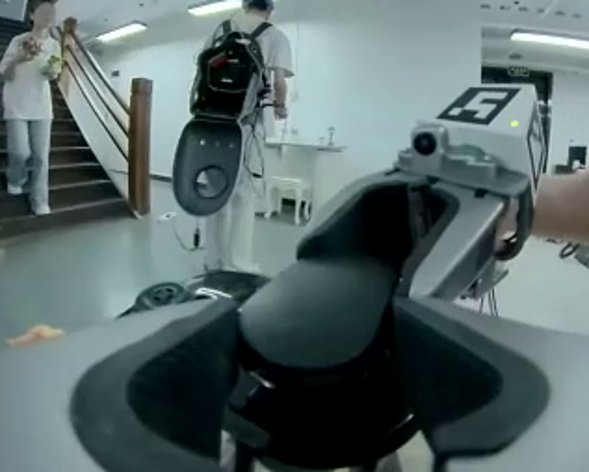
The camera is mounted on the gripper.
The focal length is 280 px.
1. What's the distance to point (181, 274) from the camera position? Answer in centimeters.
Looks like 167.8 cm.
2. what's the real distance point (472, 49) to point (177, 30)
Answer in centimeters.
About 383.8 cm apart.
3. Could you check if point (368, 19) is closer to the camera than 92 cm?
no
